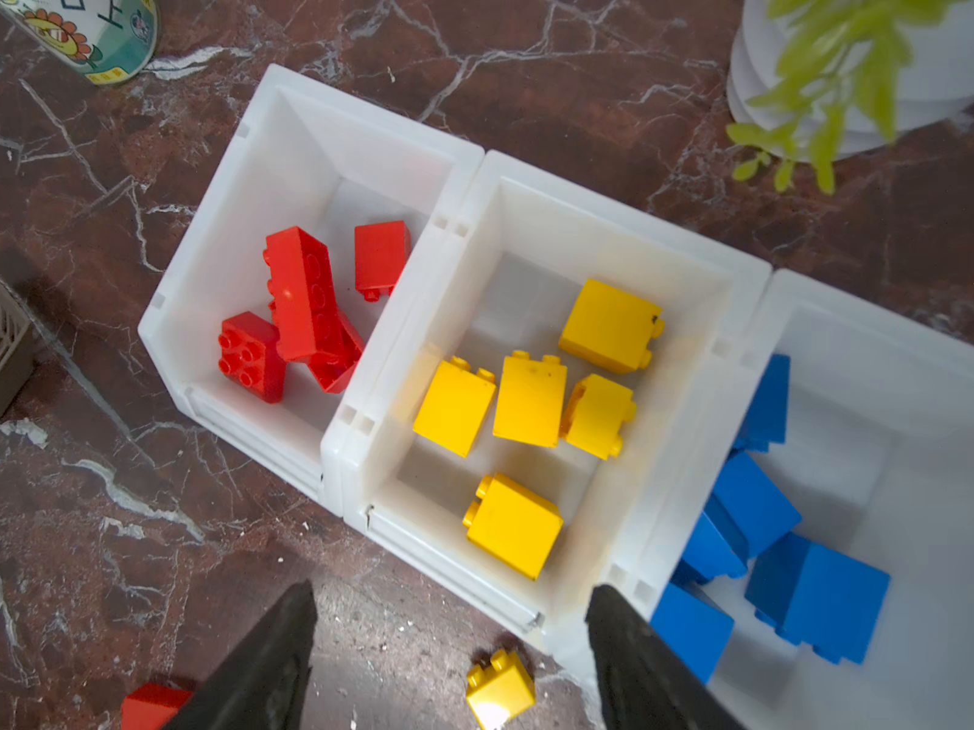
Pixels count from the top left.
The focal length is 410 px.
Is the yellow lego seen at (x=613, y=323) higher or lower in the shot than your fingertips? In the shot, the yellow lego seen at (x=613, y=323) appears higher than the fingertips.
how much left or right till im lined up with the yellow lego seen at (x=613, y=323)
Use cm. Best guess: 8.6 centimetres right.
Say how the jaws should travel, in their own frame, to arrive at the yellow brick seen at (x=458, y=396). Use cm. Go 0.9 centimetres right, 2.2 centimetres down and 12.3 centimetres forward.
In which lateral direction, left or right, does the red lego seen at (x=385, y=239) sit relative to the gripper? Pretty sure it's left.
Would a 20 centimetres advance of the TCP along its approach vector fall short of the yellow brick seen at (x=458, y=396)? no
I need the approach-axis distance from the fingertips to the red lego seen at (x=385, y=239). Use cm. Something like 19.4 centimetres.
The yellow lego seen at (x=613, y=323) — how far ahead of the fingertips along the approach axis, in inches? Still 5.1 inches.
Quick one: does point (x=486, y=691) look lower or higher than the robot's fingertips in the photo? In the photo, point (x=486, y=691) appears lower than the robot's fingertips.
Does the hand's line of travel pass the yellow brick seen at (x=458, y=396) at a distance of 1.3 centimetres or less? no
